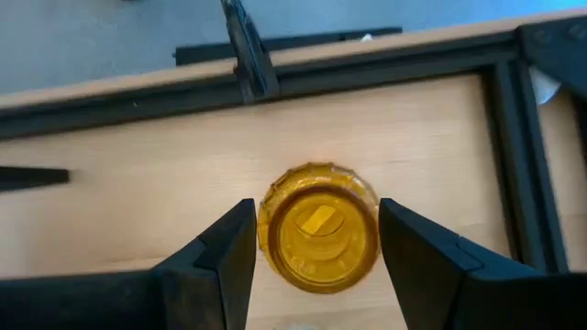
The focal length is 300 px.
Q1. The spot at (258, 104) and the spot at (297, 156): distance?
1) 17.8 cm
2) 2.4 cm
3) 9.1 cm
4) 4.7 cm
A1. 4)

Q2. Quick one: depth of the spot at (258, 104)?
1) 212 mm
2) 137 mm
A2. 1)

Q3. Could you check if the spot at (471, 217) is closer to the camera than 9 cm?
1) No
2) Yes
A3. 1)

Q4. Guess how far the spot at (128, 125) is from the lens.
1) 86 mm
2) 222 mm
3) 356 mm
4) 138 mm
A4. 2)

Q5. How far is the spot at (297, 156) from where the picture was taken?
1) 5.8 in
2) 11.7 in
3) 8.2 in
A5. 3)

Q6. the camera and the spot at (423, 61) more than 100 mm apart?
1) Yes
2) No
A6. 1)

